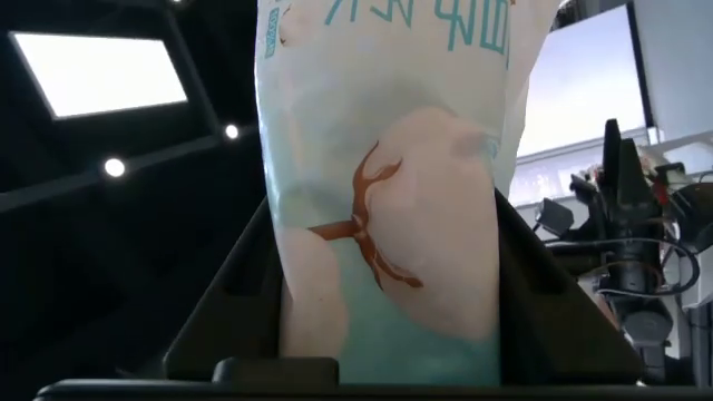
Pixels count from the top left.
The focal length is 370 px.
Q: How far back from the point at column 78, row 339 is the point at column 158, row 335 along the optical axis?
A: It's 1.3 ft farther away.
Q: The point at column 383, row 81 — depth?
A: Roughly 0.3 ft.
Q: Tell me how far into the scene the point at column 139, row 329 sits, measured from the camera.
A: 8.3 ft or so.
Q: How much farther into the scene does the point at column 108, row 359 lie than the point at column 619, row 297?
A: 6.2 ft farther.
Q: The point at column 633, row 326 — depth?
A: The point at column 633, row 326 sits about 1.5 ft away.
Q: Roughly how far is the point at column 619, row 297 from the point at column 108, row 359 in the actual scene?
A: roughly 9.4 ft
